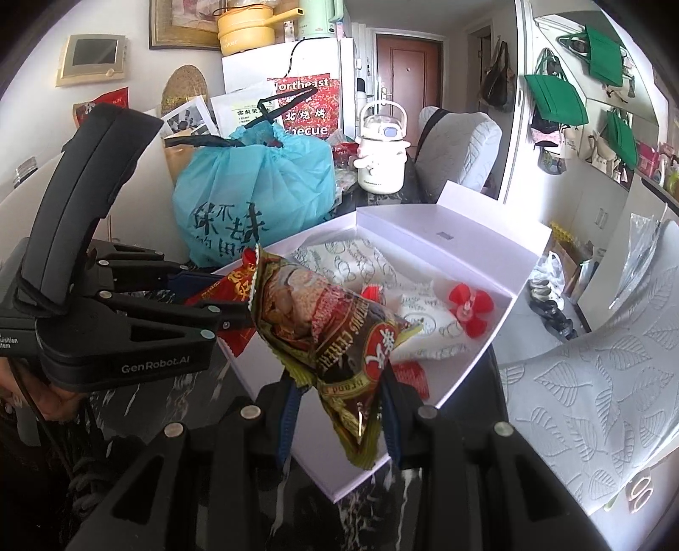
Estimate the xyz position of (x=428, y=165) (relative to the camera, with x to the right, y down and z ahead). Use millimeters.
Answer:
(253, -353, 629)

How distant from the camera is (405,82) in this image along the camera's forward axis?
266.1 cm

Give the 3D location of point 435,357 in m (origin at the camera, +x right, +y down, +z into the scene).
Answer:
(0.081, 0.053, 0.199)

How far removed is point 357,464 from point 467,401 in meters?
0.156

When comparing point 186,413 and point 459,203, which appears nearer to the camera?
point 186,413

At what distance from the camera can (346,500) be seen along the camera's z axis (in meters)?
0.144

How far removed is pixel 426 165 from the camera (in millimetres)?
645

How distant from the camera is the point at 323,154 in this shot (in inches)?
12.45

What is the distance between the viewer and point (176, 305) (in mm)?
113

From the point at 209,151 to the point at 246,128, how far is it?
5.4cm

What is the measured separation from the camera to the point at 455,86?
2253 mm

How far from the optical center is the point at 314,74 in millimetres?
670

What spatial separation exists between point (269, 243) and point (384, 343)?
22.4cm

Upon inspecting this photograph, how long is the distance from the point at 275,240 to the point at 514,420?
562mm

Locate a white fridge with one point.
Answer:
(297, 63)

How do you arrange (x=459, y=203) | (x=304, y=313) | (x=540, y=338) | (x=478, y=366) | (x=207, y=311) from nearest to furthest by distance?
(x=304, y=313) < (x=207, y=311) < (x=478, y=366) < (x=459, y=203) < (x=540, y=338)

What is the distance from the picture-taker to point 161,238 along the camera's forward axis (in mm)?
306

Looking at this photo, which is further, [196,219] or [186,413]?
[196,219]
